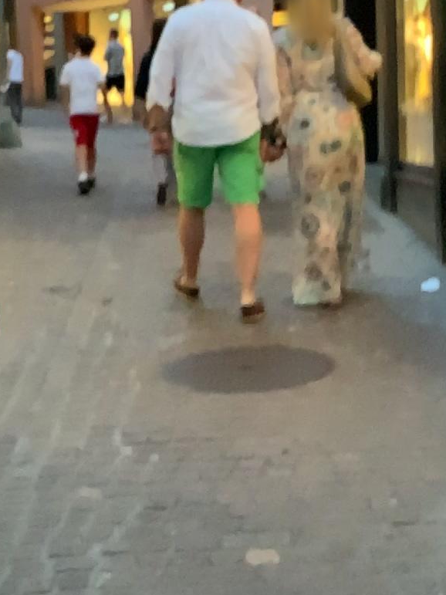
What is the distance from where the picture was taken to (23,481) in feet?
13.1

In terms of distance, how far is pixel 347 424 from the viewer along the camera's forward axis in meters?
4.47

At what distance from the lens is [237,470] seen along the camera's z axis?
159 inches

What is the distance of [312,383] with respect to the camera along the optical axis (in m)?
4.99

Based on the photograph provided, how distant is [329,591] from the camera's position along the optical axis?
3142mm

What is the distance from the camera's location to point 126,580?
10.6 feet
